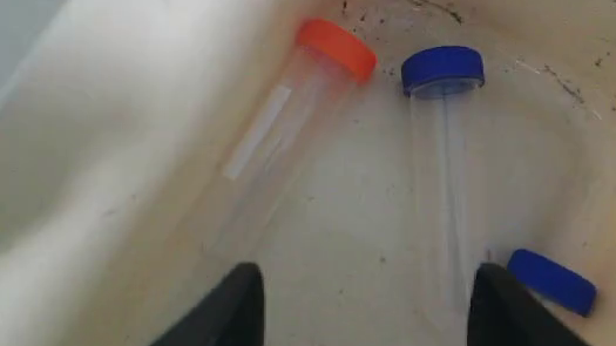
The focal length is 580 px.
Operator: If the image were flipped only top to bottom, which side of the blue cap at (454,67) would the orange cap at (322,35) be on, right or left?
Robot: Left.
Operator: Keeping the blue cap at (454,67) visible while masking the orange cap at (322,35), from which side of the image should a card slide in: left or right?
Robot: Left.
